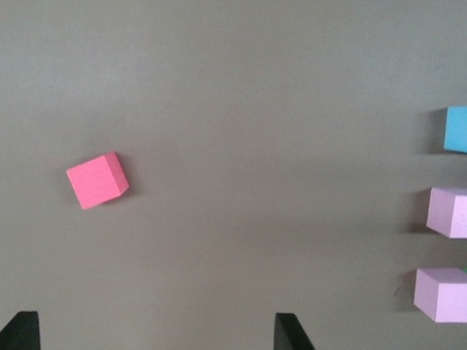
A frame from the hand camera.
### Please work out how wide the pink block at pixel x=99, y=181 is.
7.4 cm

